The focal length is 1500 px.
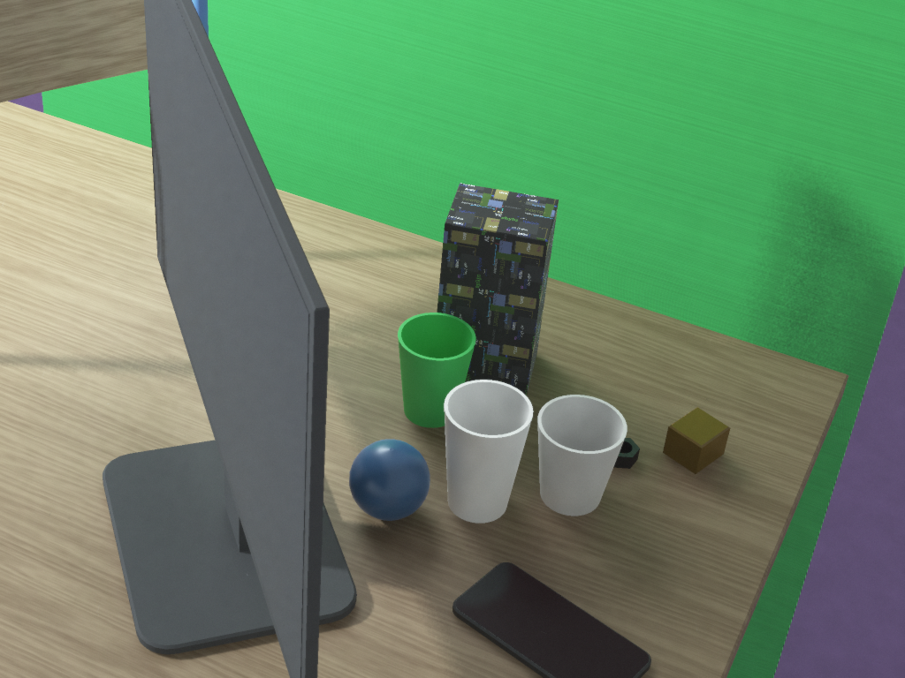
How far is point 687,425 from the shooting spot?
51.79 inches

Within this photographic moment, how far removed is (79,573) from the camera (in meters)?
1.170

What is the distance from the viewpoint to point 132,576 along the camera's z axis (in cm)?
115.9

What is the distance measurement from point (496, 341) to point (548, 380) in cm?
8.3

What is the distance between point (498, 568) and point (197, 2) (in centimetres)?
57.0

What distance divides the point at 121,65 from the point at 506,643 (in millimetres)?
606

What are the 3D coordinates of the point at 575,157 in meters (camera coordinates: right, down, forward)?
(0.139, -0.205, 1.689)

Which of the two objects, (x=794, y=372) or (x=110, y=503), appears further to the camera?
(x=794, y=372)

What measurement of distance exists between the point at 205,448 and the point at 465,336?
0.806 feet

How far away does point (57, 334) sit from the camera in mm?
1403

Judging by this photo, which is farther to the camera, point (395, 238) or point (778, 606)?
point (778, 606)

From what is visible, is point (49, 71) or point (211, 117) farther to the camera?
point (49, 71)

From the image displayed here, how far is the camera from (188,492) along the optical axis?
123.6cm

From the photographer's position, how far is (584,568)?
1.216 m

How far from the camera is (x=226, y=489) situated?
1.206 metres

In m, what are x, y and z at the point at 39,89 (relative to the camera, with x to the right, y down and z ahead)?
(-0.355, -0.215, 1.289)

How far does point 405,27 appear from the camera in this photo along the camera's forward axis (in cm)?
169.4
